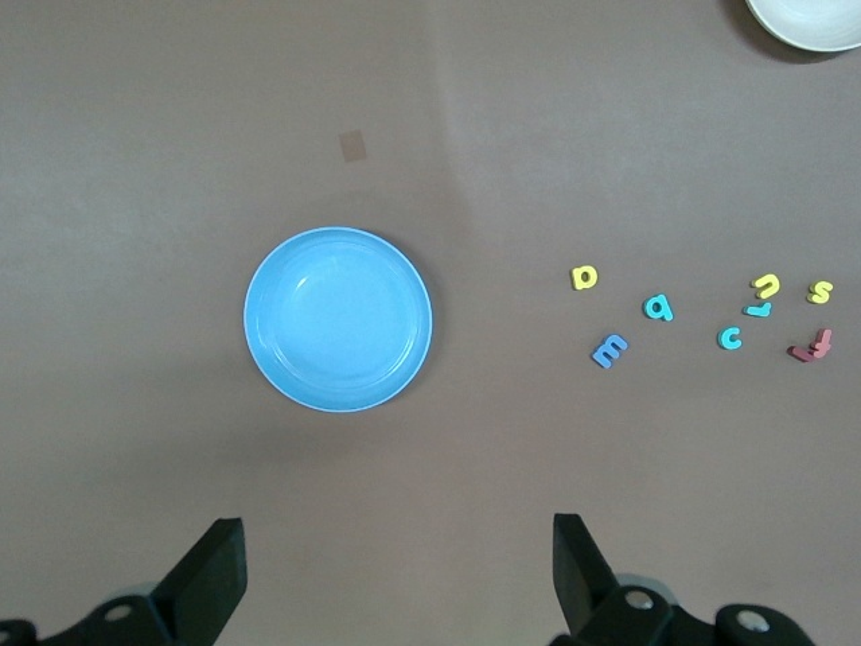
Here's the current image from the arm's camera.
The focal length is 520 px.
### What left-right shift would put the TCP in line with the blue plate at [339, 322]?
From here, 94 millimeters left.

### How far should the end effector advance along its axis to be level with the blue plate?
408 millimeters or so.

